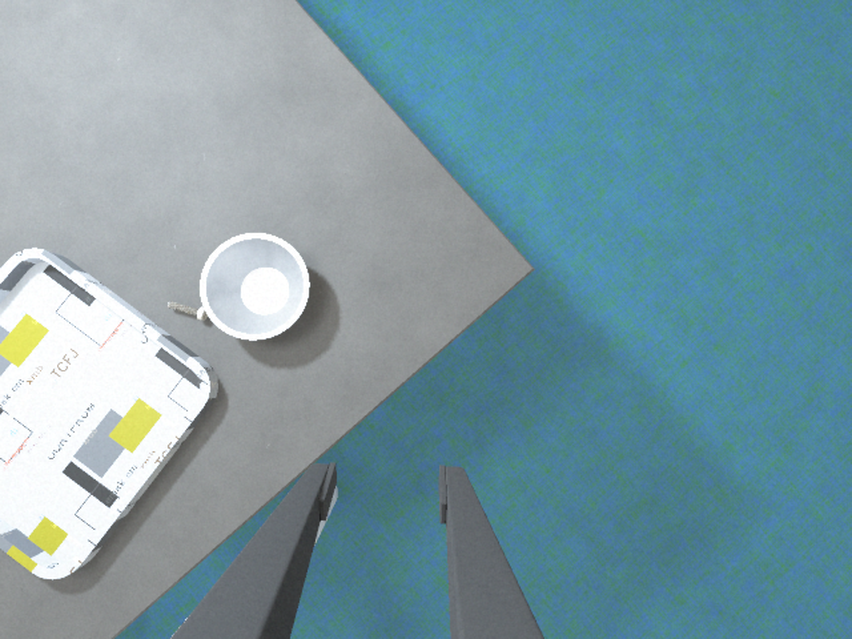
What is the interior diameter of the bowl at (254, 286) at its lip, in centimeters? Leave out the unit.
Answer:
7.9
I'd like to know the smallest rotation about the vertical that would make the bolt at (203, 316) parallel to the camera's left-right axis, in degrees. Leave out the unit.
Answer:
16
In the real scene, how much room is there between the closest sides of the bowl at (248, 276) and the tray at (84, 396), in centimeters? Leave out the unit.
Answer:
3.8
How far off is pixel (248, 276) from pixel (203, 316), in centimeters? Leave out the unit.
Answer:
5.0
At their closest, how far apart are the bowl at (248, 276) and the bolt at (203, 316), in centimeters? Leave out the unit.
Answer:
1.6
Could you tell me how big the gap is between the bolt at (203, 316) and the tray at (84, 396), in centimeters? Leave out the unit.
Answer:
1.9
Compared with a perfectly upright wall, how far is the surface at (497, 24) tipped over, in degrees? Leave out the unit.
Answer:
90
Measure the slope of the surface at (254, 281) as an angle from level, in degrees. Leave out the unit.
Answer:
0
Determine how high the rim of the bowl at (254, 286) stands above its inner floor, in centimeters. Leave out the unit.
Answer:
3.0
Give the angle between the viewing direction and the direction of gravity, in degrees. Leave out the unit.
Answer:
5
